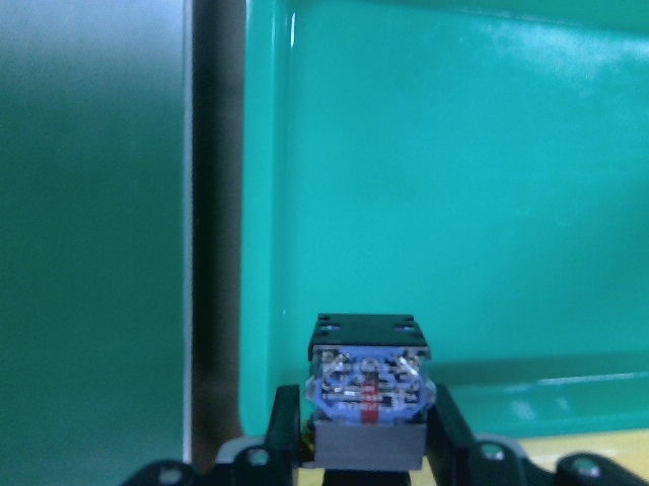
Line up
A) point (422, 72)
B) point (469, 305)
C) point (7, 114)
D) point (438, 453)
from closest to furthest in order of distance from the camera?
1. point (438, 453)
2. point (7, 114)
3. point (422, 72)
4. point (469, 305)

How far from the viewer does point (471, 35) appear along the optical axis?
25.2 centimetres

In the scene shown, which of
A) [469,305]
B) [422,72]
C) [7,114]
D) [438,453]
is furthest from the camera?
[469,305]

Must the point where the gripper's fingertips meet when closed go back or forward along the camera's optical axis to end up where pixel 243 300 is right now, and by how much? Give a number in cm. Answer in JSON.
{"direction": "forward", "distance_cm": 6.2}

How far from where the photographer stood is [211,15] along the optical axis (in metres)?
0.227

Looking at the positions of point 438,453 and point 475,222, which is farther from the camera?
point 475,222

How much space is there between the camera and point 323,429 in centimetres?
12.7

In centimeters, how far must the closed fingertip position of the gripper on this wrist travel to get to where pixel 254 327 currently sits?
8.3

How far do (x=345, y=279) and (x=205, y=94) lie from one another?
0.121 meters

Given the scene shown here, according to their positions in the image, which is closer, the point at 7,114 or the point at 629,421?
the point at 7,114

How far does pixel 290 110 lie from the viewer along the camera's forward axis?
23.9 centimetres

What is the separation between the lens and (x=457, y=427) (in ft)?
0.415

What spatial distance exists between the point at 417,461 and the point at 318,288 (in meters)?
0.137

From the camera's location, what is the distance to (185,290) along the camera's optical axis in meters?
0.177

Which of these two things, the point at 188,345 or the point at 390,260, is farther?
the point at 390,260

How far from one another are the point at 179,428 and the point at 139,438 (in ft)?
0.051

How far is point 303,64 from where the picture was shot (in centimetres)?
23.7

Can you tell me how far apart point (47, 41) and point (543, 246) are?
0.864ft

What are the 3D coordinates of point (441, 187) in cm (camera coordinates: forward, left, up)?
(26.2, -6.2, 2.9)

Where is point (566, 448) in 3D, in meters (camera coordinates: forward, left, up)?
(0.267, -0.135, -0.119)

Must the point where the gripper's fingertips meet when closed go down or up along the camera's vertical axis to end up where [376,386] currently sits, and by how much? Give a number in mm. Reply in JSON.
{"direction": "up", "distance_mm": 19}

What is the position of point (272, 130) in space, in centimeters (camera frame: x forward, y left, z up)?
(21.3, 2.7, 5.0)

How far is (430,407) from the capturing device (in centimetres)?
14.3

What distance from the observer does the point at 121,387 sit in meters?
0.177

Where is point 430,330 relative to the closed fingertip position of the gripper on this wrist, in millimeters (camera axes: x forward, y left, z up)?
(114, -47, 7)

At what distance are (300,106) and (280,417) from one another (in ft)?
0.525

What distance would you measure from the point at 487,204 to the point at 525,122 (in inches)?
2.00
